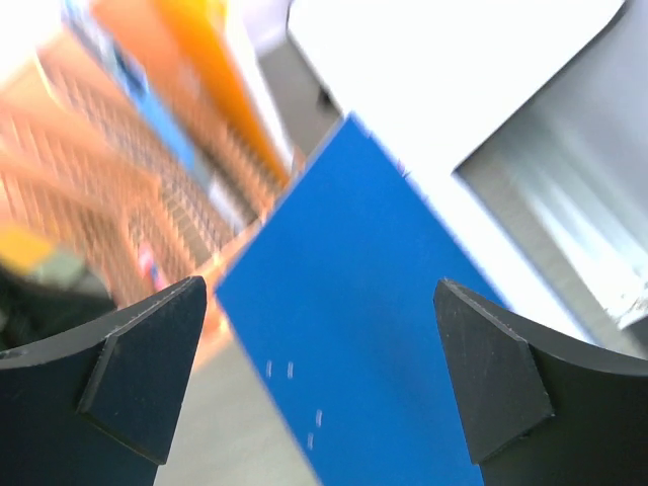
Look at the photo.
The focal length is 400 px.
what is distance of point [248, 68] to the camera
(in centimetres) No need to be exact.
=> 36 cm from the camera.
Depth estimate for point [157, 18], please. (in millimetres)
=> Maybe 438 mm.
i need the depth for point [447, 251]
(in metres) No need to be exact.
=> Estimated at 0.29 m.
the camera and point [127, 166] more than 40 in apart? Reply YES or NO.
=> NO
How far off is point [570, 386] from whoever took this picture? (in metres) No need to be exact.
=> Somewhere near 0.07 m.
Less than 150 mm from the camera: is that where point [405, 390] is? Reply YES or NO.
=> NO
